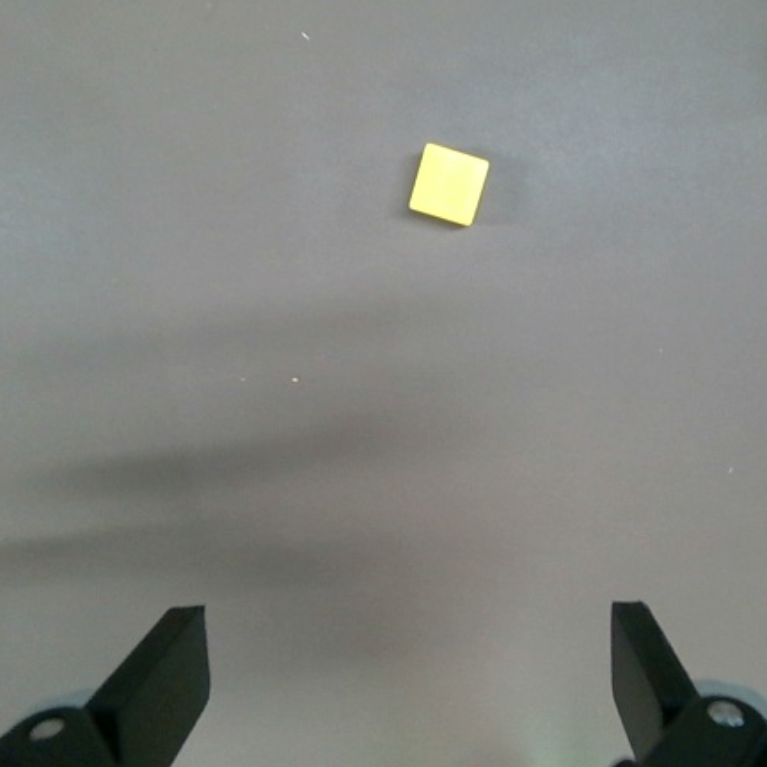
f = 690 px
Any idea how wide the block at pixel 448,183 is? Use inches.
2 in
